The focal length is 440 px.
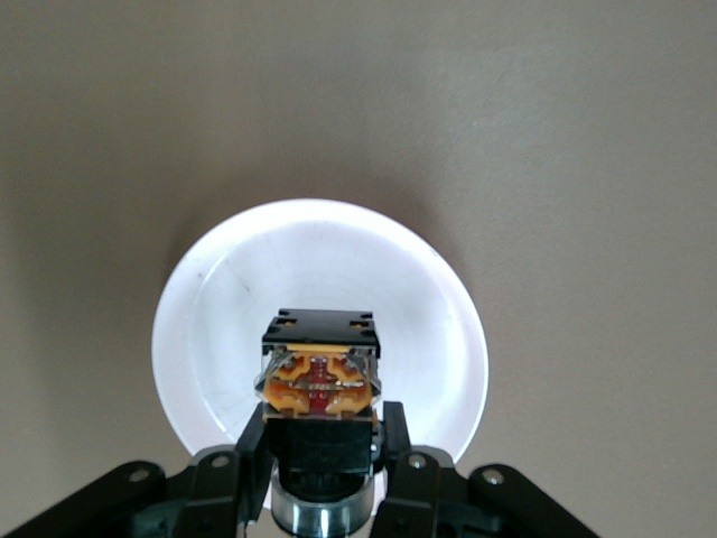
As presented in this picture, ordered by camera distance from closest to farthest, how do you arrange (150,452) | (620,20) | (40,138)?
1. (620,20)
2. (40,138)
3. (150,452)

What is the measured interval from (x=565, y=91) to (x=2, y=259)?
337 millimetres

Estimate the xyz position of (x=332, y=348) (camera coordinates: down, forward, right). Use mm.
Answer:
(24, 136, -9)

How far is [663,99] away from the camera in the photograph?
0.208 m

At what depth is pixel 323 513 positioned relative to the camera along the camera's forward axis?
0.129 m

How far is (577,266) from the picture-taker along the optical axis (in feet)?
0.750

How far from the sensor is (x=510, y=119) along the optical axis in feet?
0.715

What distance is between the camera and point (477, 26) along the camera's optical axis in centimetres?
21.1

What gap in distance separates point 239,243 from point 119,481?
14.8cm

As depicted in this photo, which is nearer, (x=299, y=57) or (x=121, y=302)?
(x=299, y=57)

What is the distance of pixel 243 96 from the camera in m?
0.230

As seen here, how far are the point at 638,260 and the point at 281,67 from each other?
212mm

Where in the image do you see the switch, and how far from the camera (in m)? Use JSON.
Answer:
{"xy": [319, 374], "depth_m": 0.136}

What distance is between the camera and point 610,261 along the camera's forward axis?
22.6 cm

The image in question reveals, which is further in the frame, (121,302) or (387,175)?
(121,302)

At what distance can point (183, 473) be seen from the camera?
0.118 m

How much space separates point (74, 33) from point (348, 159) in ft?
0.540

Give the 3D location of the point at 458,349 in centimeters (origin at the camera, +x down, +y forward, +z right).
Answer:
(4.3, 23.7, 5.3)

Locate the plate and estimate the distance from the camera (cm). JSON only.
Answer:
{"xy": [201, 291], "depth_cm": 24.7}
